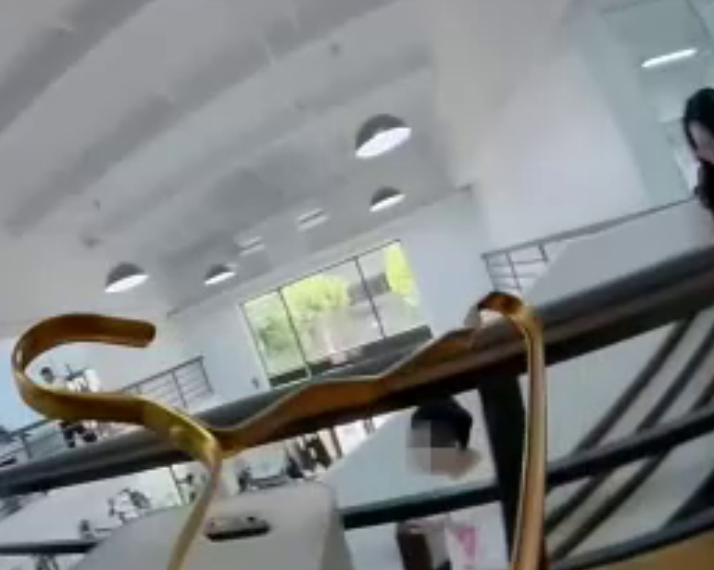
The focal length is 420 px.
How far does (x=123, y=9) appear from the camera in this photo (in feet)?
8.638

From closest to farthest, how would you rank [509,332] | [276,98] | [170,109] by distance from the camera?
[509,332], [170,109], [276,98]

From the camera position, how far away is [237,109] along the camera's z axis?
15.556 feet

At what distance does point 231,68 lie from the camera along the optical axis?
4068 mm

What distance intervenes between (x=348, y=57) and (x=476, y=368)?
4911 mm

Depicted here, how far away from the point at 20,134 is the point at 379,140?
334.8 cm

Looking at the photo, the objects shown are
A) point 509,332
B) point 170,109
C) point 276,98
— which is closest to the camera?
point 509,332

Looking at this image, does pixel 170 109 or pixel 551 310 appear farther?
pixel 170 109

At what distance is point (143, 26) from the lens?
298.9 cm

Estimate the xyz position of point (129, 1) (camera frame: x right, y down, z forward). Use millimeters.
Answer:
(-1422, -2196, 2618)

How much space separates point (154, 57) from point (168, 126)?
0.850 meters

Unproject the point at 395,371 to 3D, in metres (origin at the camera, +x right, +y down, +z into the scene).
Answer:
(0.058, 0.120, 0.622)

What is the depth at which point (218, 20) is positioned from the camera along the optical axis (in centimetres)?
345.2

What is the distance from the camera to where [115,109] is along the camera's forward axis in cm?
377.9

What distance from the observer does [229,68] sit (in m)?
4.066

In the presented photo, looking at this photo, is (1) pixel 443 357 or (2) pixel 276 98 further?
(2) pixel 276 98

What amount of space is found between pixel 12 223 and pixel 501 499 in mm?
5791

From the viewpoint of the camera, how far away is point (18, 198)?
393.8cm

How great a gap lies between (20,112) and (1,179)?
1.283 meters

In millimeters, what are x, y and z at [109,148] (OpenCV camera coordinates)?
(-2571, -1653, 4129)

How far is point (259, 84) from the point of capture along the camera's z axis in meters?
4.479

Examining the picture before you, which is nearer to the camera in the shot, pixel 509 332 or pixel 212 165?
pixel 509 332

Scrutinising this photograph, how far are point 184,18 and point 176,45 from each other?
340 millimetres
